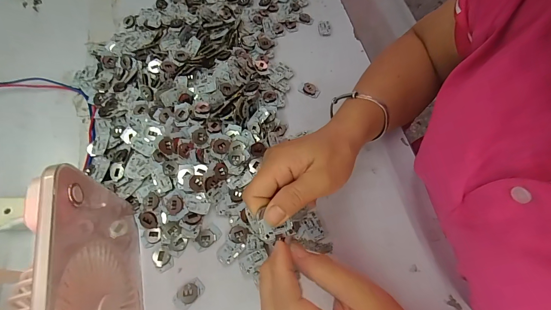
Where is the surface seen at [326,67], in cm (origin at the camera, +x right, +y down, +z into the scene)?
(7.5, -12.9, 41.8)

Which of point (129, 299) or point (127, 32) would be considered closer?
point (129, 299)

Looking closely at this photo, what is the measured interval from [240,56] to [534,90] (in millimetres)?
319

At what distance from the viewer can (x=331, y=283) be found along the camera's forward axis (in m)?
0.205

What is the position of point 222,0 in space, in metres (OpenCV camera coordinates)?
(-0.087, -0.255, 0.467)

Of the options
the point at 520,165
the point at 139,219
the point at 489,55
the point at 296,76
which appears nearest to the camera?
the point at 520,165

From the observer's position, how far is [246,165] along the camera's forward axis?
0.338 metres

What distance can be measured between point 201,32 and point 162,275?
33.0 centimetres

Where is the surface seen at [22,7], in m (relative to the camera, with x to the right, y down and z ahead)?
(-0.415, -0.243, 0.465)

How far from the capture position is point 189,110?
1.146 ft

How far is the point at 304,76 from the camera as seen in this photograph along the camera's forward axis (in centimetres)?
40.8

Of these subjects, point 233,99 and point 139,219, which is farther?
point 233,99

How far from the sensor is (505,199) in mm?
192

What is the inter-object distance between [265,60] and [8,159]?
353 mm

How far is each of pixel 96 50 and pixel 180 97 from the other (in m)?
0.173

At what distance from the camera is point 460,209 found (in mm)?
228

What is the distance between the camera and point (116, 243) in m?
0.296

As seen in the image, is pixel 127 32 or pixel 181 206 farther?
pixel 127 32

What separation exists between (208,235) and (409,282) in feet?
0.712

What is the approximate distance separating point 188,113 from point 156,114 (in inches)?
1.61

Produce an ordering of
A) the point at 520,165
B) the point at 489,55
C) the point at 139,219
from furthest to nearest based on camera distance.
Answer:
the point at 139,219
the point at 489,55
the point at 520,165

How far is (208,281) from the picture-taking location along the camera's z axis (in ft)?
0.946

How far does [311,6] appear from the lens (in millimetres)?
472
